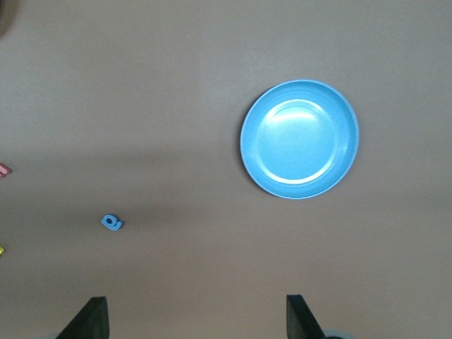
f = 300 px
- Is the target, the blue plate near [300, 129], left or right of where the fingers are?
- right
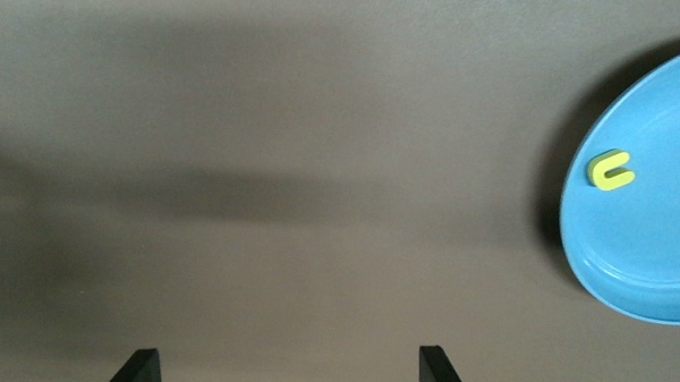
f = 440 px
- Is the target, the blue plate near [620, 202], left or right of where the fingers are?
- right
